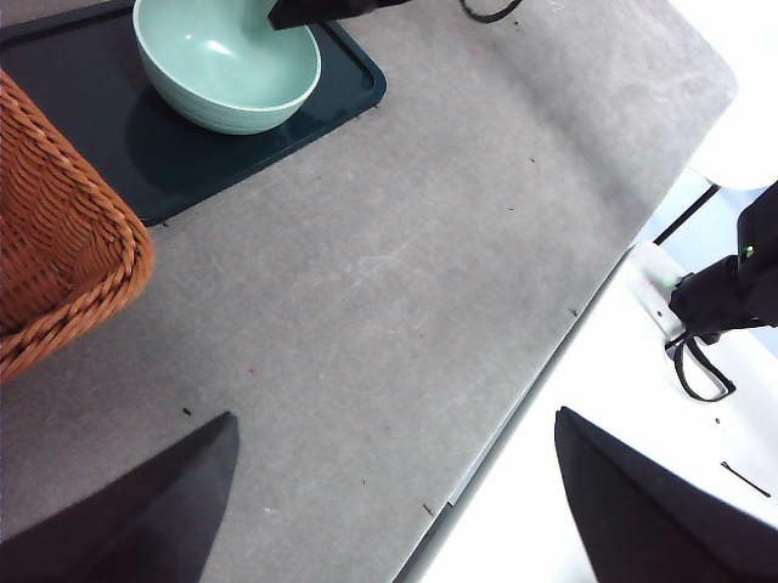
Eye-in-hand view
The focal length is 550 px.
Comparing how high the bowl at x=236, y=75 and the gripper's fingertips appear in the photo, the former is higher.
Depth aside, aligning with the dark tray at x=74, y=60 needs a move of 9 in left and 3 in up.
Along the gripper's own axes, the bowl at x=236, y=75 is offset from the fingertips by 5 in left, 3 in up and 14 in forward.
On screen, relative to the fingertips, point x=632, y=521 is lower.
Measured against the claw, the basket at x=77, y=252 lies left.
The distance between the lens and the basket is 12 in.
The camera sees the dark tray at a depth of 15 in.
